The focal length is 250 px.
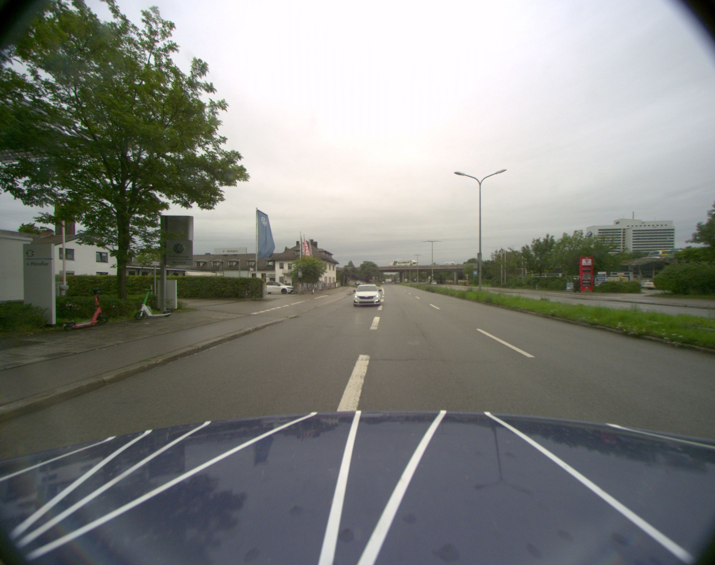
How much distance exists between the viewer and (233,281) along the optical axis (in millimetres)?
19284

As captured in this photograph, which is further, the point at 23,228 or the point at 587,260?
the point at 23,228

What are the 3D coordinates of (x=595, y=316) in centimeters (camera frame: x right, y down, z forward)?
(729, 95, 774)

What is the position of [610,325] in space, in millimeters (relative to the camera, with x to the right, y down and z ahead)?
(6997, 1105, 6991)

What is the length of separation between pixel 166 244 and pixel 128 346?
17.8ft

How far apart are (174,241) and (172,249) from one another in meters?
1.84

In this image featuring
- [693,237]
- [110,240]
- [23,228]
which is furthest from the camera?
[23,228]

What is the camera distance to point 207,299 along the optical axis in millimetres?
19619

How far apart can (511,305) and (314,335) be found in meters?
10.1

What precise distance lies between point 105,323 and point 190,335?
295 cm

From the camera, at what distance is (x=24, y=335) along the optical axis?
6.93m

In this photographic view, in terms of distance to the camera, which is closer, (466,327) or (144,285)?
(466,327)

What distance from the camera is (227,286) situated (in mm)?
19320

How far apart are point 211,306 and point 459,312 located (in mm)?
14596

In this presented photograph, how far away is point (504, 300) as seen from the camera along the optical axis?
47.2ft

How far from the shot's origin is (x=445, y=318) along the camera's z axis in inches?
421

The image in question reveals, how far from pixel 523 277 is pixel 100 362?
6432cm

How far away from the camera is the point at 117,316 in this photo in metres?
9.60

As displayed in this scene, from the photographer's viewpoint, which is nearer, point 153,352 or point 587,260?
point 153,352

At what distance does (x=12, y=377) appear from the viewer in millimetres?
4409

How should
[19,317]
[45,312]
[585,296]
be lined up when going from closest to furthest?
[19,317], [45,312], [585,296]

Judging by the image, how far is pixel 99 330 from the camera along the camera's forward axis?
8161mm

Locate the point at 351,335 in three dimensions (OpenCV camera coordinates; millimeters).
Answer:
(-251, 1605, 8017)
